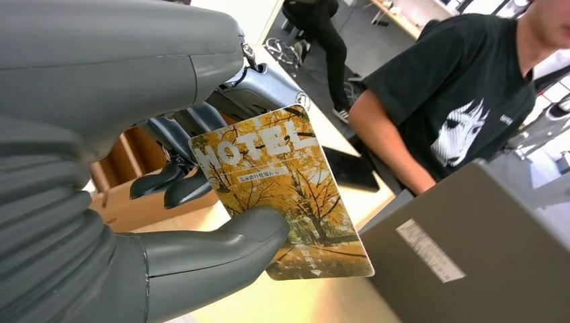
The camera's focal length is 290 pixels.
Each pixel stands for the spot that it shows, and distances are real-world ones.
the spot at <462, 33> ↔ the spot at <386, 128> distance ... 9.4 in
depth to the spot at <381, 120> ... 26.5 in
camera range to the spot at <386, 128> ... 26.6 in
the spot at <462, 33> distance from lens ... 22.7 in
